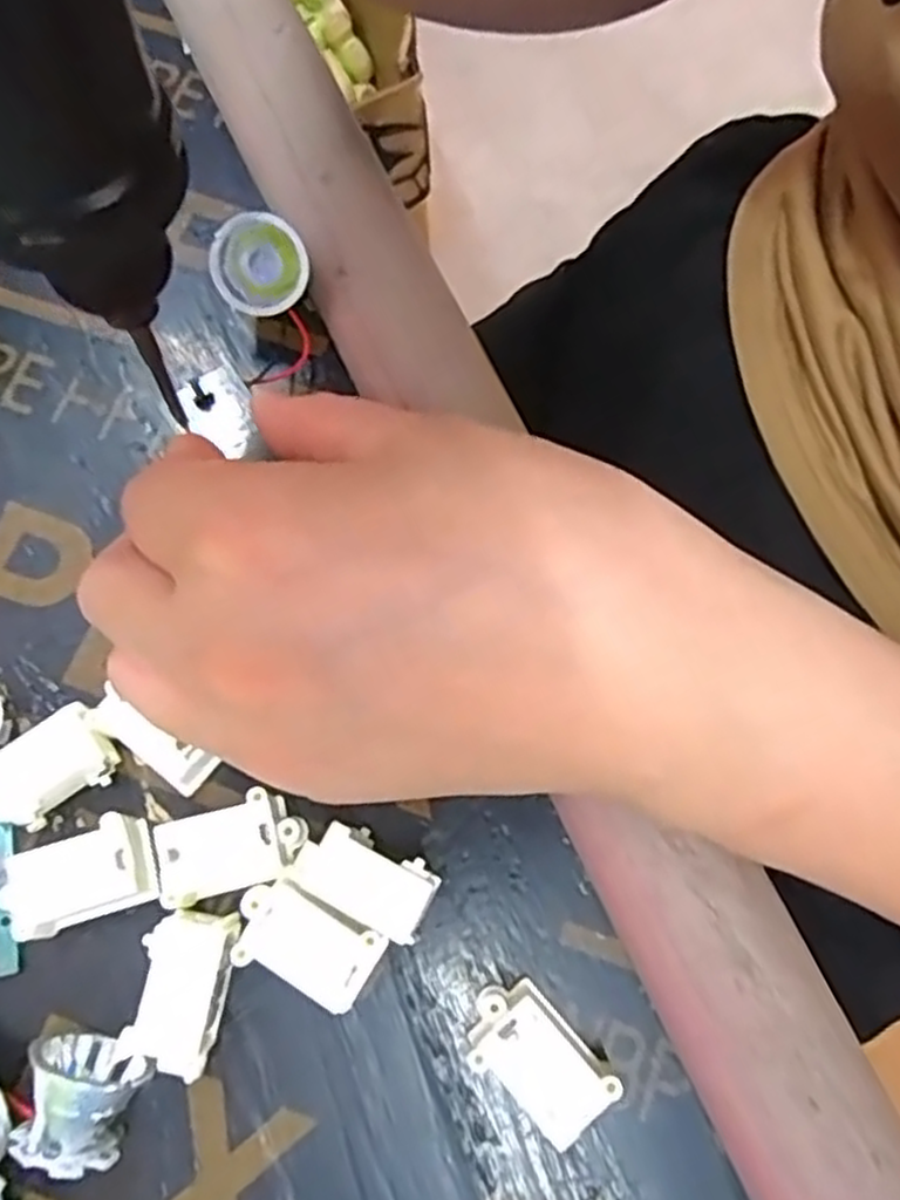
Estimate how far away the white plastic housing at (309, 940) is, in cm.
17.5
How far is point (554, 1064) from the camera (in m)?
0.162
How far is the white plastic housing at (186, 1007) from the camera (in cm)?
17.1
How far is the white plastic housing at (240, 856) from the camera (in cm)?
18.1
